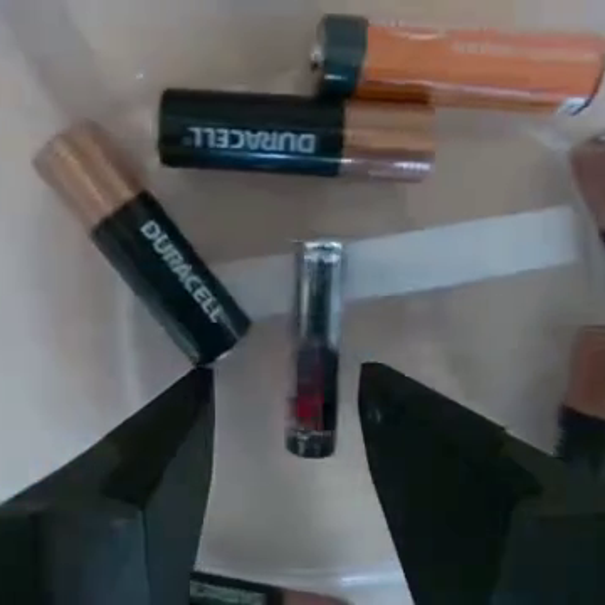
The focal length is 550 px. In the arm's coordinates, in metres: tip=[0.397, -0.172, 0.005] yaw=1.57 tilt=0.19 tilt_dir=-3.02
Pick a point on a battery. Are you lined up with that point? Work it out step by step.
Battery: pixel (227, 131)
Spot straight below the gripper: (294, 394)
Gap right in the picture: about -0.013 m
Gap up in the picture: about 0.051 m
Picture right, in the arm's axes = (cos(yaw), sin(yaw)) = (cos(1.57), sin(1.57)) = (0.001, 1.000)
Picture up, in the arm's axes = (-sin(yaw), cos(yaw)) = (-1.000, 0.001)
Move = gap right * picture right + gap up * picture up = -0.013 * (0.001, 1.000) + 0.051 * (-1.000, 0.001) = (-0.051, -0.013) m
Target = tip + move = (0.397, -0.172) + (-0.051, -0.013) = (0.346, -0.185) m
Distance to move = sqrt((-0.051)^2 + (-0.013)^2) = 0.053 m
Lined up (within 0.02 m)? 0.053 >= 0.02, so no
